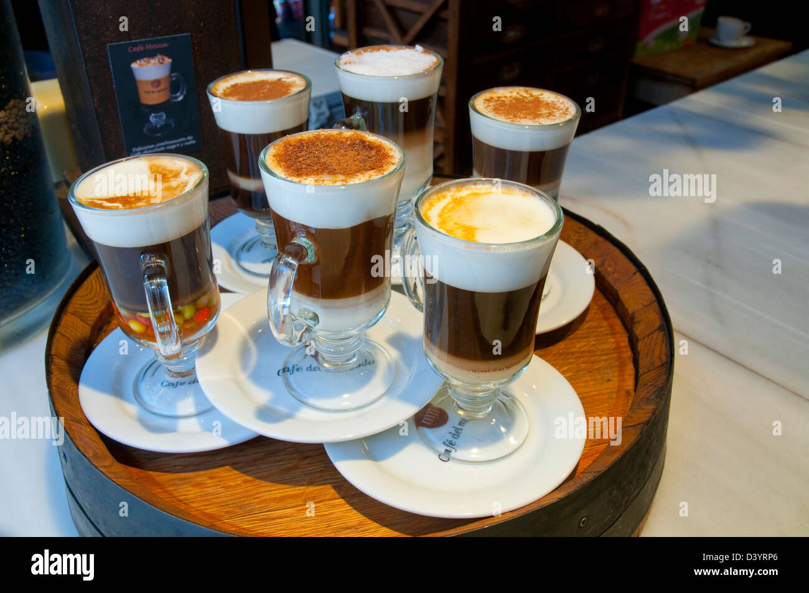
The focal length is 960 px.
Input: Tell me how far into the scene the layered latte at <336, 218> sits, measured from the camera. Measure in cm. Answer in a sentence.
Output: From where the picture was taken, the layered latte at <336, 218> is about 50.8 centimeters away.
Input: I'd like the distance from the camera to the wooden tray. Measure in cm. Answer in a sentence.
Output: In camera coordinates, the wooden tray has a depth of 51.2 centimeters.
Input: depth check: the point at <512, 121> vs the glass coffee mug at <480, 305>, which is farther
Answer in a sentence.
Output: Of the point at <512, 121> and the glass coffee mug at <480, 305>, the more remote from the camera is the point at <512, 121>.
Input: which is deeper the point at <658, 403> or the point at <48, 299>
Answer in a sentence.
Output: Of the point at <658, 403> and the point at <48, 299>, the more distant from the viewpoint is the point at <48, 299>.
